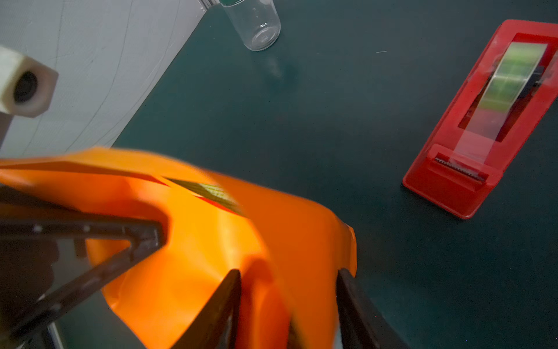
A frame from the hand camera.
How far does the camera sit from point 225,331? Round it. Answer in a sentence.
From where the picture was taken, point 225,331 is about 3 inches away.
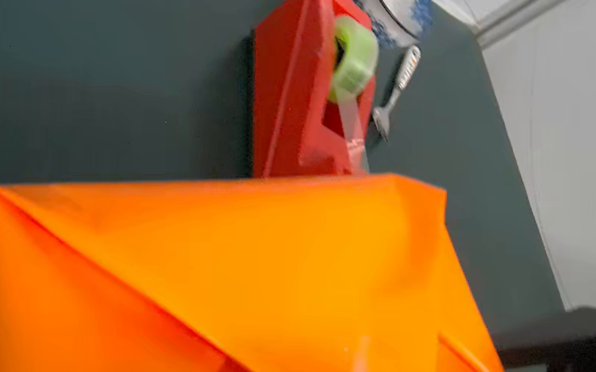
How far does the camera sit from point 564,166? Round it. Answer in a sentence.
From where the picture was taken, point 564,166 is about 29 inches away.
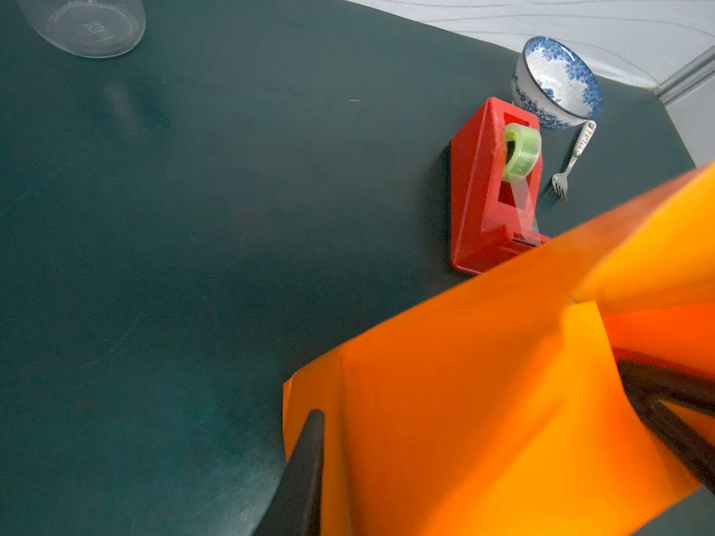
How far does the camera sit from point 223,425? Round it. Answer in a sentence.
From where the picture was taken, point 223,425 is about 8 inches away.
